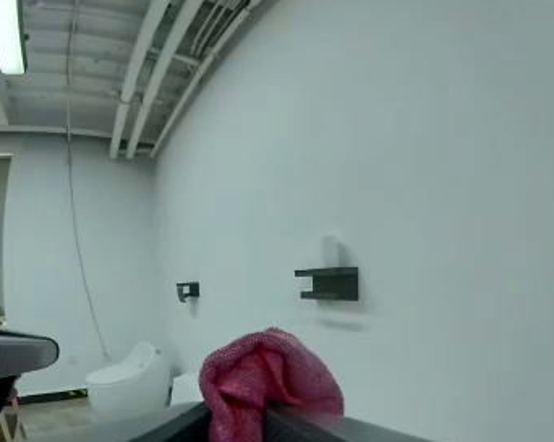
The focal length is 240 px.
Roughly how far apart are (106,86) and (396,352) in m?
2.742

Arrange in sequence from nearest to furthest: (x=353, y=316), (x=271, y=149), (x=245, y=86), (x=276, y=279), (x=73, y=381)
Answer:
(x=353, y=316) < (x=276, y=279) < (x=271, y=149) < (x=245, y=86) < (x=73, y=381)

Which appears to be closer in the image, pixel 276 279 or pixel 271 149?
pixel 276 279

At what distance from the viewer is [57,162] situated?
1995 millimetres

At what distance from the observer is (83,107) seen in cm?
199.7

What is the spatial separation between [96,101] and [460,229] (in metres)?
2.826

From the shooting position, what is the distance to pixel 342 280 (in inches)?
25.99

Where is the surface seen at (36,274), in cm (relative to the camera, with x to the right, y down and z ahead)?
(-220.0, 35.1, 160.5)

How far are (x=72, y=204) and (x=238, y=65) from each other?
201.8 centimetres

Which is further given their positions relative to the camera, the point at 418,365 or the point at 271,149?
the point at 271,149

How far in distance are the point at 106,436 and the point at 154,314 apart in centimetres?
259.2

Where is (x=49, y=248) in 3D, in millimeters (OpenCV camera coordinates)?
(-2117, 128, 1747)

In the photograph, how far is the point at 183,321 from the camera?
5.341 feet

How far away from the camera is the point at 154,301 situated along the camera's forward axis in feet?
7.270

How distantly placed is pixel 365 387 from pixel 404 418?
5.33 inches

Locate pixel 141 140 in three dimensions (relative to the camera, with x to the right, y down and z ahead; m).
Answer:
(-1.402, -0.932, 2.445)

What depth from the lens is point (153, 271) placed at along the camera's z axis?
7.547 feet

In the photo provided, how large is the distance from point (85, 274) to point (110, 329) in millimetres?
603

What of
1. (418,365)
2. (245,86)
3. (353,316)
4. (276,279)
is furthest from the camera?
(245,86)

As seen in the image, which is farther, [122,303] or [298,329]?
[122,303]

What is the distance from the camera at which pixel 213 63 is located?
1.589 meters

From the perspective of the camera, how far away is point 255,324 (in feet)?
3.218

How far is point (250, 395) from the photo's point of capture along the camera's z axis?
77 millimetres
